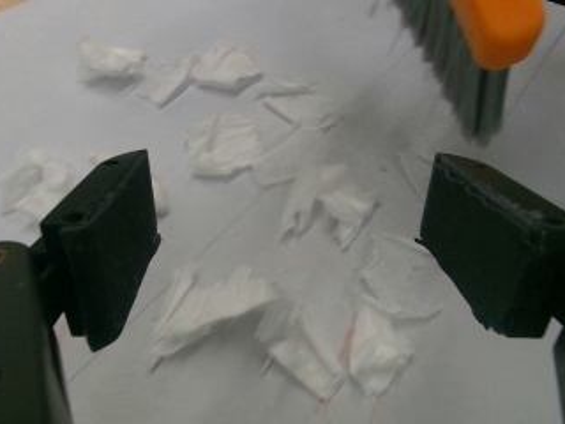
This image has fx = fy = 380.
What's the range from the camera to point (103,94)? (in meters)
0.272 meters
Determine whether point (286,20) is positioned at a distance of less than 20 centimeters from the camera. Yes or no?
no
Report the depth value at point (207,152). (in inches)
9.7 inches
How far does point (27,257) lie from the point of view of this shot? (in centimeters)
7.0 centimeters
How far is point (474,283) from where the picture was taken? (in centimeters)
9.1 centimeters
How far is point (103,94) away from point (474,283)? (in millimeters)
271 millimeters
